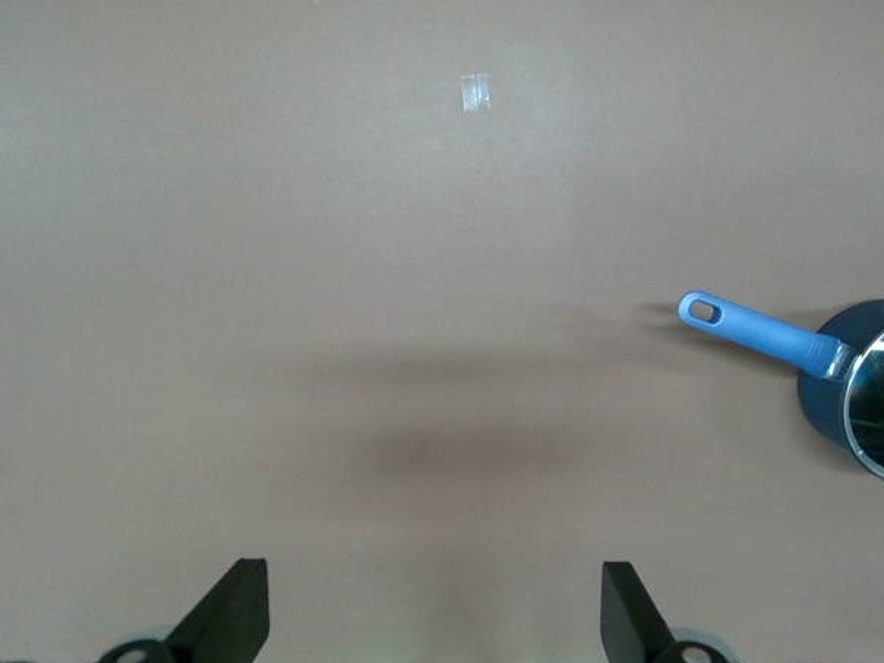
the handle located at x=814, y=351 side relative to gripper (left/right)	Right.
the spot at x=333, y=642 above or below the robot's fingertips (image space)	Below.
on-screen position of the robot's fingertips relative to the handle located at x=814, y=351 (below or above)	Below.
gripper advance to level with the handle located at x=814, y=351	0.33 metres.
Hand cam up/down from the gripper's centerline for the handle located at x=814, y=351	Up.
